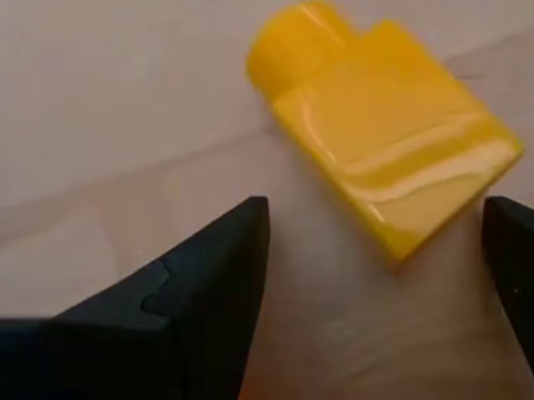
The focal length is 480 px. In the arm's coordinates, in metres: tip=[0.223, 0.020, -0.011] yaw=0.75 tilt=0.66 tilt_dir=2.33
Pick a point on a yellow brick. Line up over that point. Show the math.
Yellow brick: pixel (384, 141)
Spot straight below the gripper: (371, 221)
Offset right in the picture ≈ 0.001 m
Offset up in the picture ≈ 0.010 m
Picture right, in the arm's axes = (cos(yaw), sin(yaw)) = (cos(0.75), sin(0.75)) = (0.732, 0.682)
Picture up, in the arm's axes = (-sin(yaw), cos(yaw)) = (-0.682, 0.732)
Move = offset right × picture right + offset up × picture up = 0.001 × (0.732, 0.682) + 0.010 × (-0.682, 0.732) = (-0.006, 0.008) m
New position = tip + move = (0.223, 0.020) + (-0.006, 0.008) = (0.217, 0.028) m
Distance to move = √((-0.006)² + 0.008²) = 0.010 m
Lined up before the move (within 0.02 m)? 0.010 < 0.02, so yes
